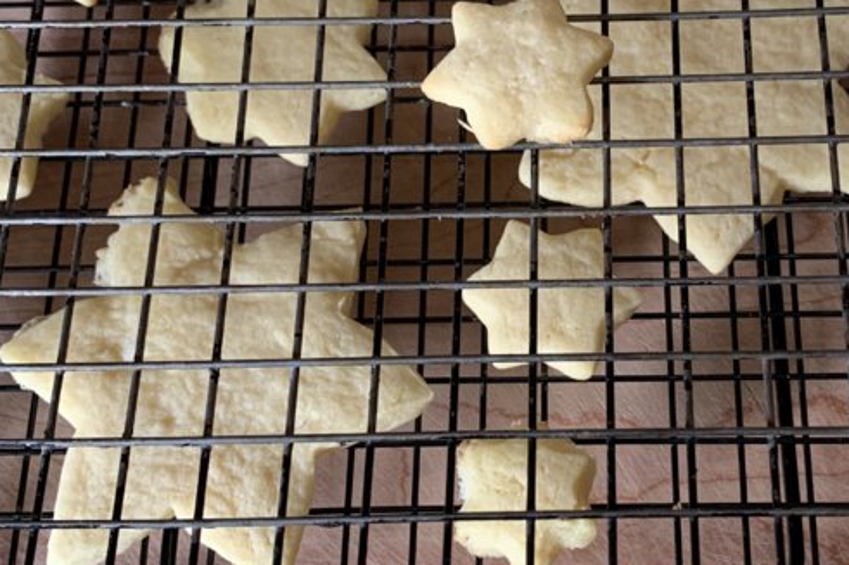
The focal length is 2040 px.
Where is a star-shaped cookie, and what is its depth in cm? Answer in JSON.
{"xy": [206, 382], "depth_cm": 51.2}
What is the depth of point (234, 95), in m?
0.560
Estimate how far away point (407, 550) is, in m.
0.546
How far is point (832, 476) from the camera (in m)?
0.555
